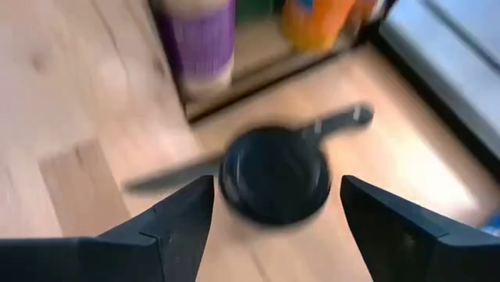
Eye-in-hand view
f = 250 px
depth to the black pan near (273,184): 113 millimetres
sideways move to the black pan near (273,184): 3 millimetres left
